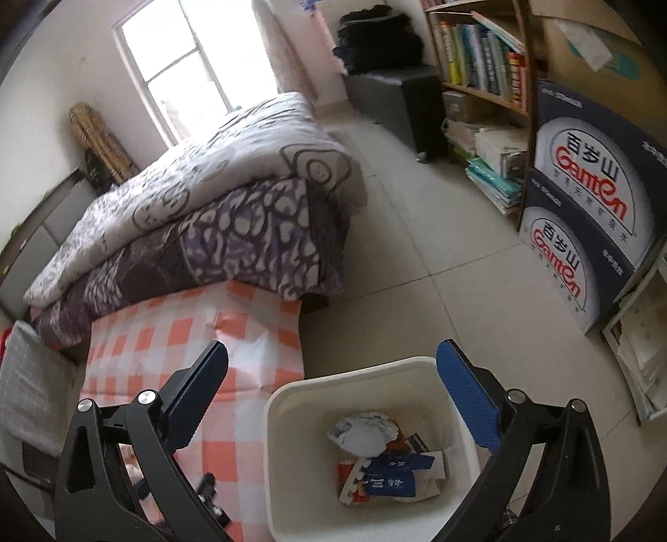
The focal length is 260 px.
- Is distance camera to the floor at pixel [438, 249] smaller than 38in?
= Yes.
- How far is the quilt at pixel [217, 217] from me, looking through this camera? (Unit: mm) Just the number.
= 444
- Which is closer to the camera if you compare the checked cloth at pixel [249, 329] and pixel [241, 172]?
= checked cloth at pixel [249, 329]
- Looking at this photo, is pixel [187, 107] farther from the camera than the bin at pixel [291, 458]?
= Yes.
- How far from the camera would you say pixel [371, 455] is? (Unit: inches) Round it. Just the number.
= 14
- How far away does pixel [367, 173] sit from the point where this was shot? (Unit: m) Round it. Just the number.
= 1.07
